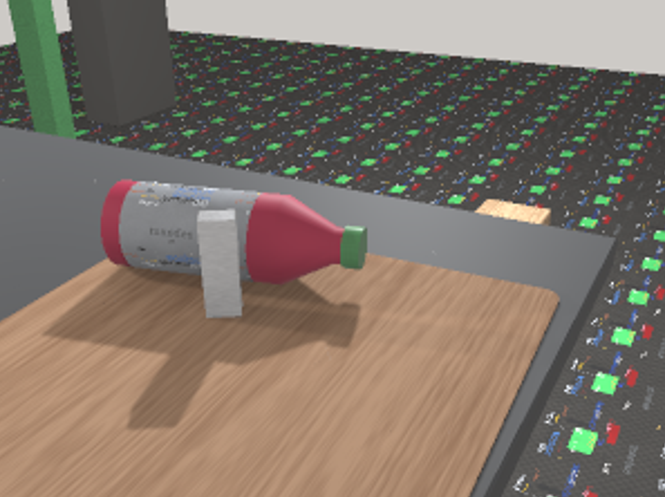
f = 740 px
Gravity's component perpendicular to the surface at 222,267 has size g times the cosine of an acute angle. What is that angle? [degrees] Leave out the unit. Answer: 90
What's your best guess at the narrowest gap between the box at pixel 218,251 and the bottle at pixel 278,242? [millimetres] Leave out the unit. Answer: 9
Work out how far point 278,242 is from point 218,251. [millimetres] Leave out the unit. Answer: 46
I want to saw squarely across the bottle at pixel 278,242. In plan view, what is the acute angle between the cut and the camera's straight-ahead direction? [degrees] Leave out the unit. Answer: 15
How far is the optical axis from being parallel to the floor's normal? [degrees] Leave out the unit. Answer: 65
